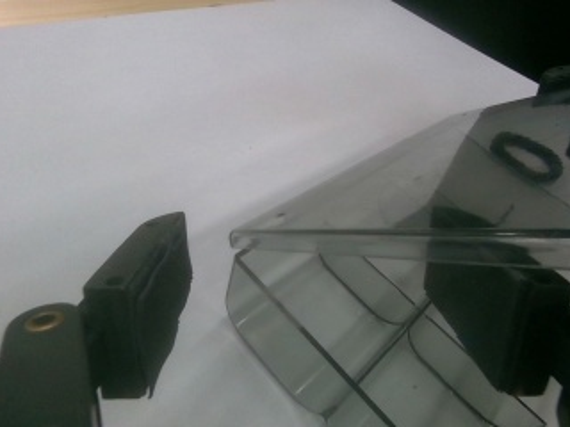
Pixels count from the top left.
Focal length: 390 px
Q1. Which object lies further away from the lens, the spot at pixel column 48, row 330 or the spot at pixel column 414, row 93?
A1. spot at pixel column 414, row 93

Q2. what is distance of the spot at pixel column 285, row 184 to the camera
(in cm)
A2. 24.1

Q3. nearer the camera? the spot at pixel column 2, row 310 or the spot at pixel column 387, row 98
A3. spot at pixel column 2, row 310

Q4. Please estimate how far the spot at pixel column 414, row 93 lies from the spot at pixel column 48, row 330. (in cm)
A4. 37.6

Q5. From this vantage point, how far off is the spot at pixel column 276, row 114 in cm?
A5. 29.0

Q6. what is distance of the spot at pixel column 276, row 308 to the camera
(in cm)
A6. 13.6

